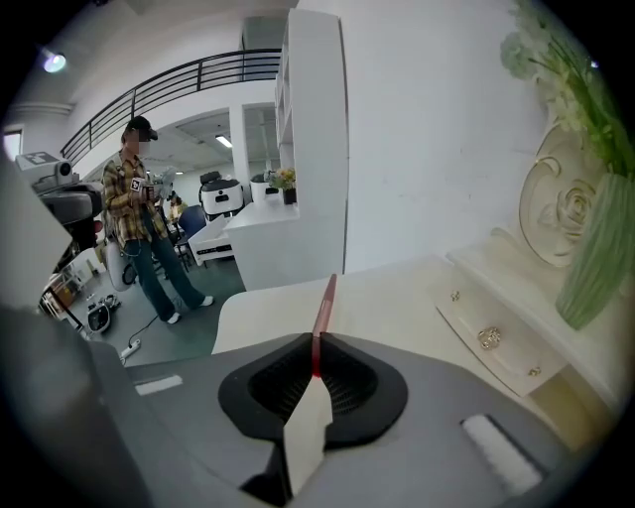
What is the true 3D distance from pixel (262, 262) to pixel (337, 198) in meters?
0.50 m
Depth to pixel (262, 262), please. I need it in meters.
0.77 m
Do you think pixel (320, 168) or pixel (403, 192) is closer to the camera?
pixel (403, 192)
what is distance of pixel (337, 198) to the camera
I need it in meters.
0.70 m
Which is further into the scene, pixel (216, 309) or pixel (290, 282)?
pixel (216, 309)
How far does the camera sit from pixel (196, 261) in meters?
0.67 m
How far apart are pixel (216, 309) and pixel (196, 261) in real space, point to point in meters?
0.76 m
What's the as-the-crow-flies distance from pixel (320, 168) to pixel (403, 192) in meters?
0.40 m
